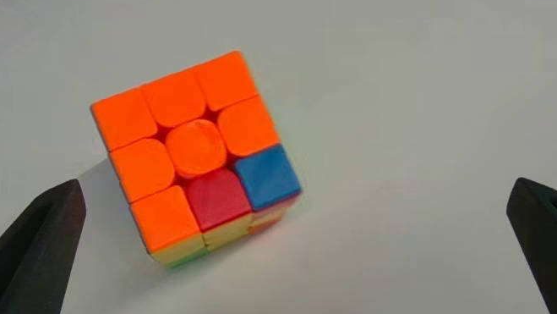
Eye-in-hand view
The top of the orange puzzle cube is 6 cm above the table.
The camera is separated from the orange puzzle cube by 18 cm.
